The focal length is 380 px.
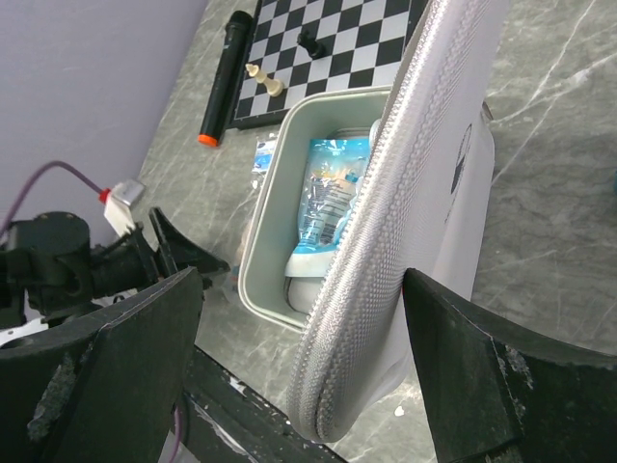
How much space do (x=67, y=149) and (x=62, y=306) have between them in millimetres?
442

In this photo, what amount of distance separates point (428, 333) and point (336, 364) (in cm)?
3.1

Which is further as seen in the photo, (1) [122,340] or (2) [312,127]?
(2) [312,127]

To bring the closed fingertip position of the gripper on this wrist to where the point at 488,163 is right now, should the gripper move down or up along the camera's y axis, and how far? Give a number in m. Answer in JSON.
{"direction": "up", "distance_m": 0.081}

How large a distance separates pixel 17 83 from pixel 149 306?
0.762 metres

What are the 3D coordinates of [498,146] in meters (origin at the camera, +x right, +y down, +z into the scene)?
(0.185, -0.084, 0.380)

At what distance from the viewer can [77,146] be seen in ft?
2.405

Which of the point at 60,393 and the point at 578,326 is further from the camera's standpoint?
the point at 578,326

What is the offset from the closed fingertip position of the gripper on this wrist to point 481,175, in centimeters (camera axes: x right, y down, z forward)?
(15.6, -6.8, 19.3)

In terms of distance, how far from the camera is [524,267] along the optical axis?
33.9cm

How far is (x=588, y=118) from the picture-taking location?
0.340 meters

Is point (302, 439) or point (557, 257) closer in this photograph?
point (557, 257)

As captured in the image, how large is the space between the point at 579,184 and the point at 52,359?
390mm

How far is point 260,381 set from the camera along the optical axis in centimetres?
47.6

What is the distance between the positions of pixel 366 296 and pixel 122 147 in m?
0.832

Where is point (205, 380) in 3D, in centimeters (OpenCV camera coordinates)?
(-15.5, 21.2, 52.9)

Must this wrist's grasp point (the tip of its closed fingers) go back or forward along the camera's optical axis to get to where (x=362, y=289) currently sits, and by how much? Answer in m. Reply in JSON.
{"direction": "back", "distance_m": 0.044}

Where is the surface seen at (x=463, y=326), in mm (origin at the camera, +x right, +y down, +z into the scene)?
(34, 23, 88)

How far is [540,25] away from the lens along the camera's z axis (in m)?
0.387

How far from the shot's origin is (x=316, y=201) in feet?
1.485

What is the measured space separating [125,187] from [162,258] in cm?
10.5

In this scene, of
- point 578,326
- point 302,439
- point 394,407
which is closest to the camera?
point 578,326

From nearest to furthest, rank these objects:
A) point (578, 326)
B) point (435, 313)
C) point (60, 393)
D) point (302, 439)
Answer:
point (60, 393) < point (435, 313) < point (578, 326) < point (302, 439)

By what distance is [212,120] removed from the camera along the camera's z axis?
64.1 centimetres

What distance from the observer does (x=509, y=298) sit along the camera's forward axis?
34.0 centimetres

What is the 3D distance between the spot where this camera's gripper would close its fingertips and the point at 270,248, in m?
0.303

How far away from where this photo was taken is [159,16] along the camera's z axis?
791 millimetres
